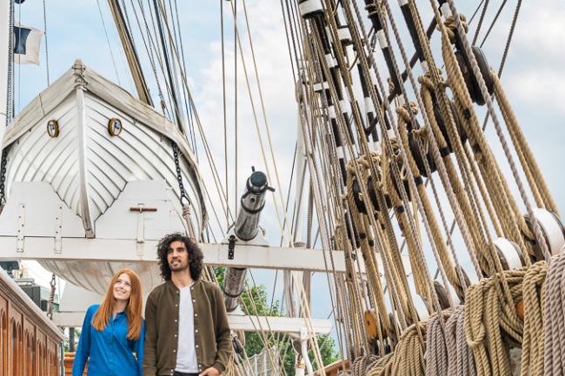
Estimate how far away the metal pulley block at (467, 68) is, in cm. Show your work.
Endpoints: (449, 16), (483, 105)
True size ≈ 38.0 cm
Apparent size = √((483 − 449)² + (105 − 16)²) = 95 px
Focal length ≈ 1130 px
Depth = focal length × true size / apparent size = 1130 × 38.0 / 95 = 452.0 cm
